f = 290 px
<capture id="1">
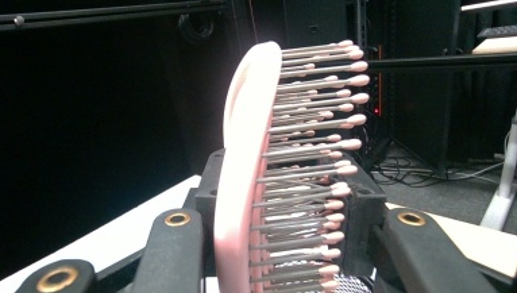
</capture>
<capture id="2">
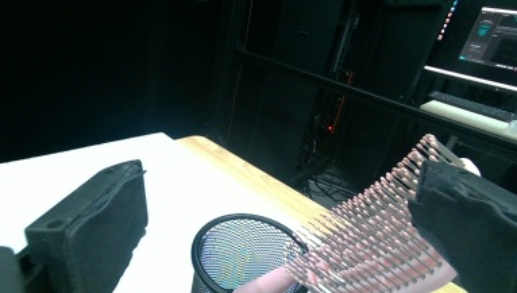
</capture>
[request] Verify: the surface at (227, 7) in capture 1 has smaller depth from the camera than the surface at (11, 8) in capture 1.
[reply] no
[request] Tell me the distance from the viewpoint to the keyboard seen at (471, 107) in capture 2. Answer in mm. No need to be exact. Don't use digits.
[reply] one thousand one hundred ninety-seven millimetres
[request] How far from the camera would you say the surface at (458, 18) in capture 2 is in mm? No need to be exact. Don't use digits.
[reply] one thousand two hundred eighty-two millimetres
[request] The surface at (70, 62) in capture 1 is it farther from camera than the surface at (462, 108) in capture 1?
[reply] no
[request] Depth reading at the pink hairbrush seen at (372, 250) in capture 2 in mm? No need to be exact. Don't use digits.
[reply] one hundred fifty-three millimetres
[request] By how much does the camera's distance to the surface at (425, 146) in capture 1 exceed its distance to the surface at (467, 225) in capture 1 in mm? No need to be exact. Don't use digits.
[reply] one thousand two hundred thirteen millimetres
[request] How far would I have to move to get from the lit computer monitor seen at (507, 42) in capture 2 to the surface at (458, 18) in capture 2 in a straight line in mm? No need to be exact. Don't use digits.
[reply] two hundred nine millimetres
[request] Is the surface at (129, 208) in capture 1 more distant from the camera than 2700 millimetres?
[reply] no
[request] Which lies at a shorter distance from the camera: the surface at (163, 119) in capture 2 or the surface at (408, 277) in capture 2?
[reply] the surface at (408, 277) in capture 2
